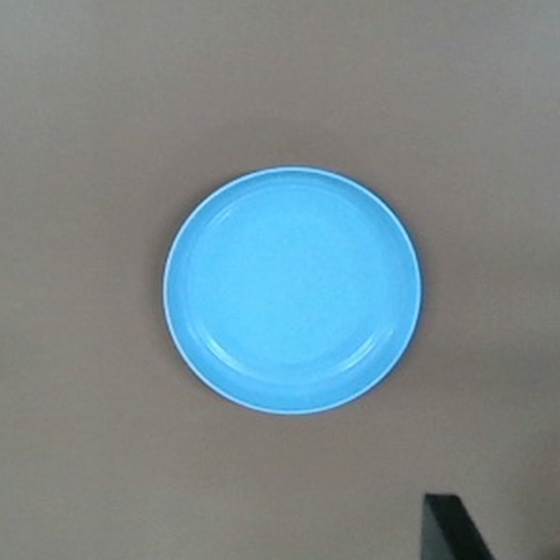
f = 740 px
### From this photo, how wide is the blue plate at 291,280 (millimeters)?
Somewhere near 200 mm.

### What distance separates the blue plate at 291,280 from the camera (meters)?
I'd estimate 0.583 m.

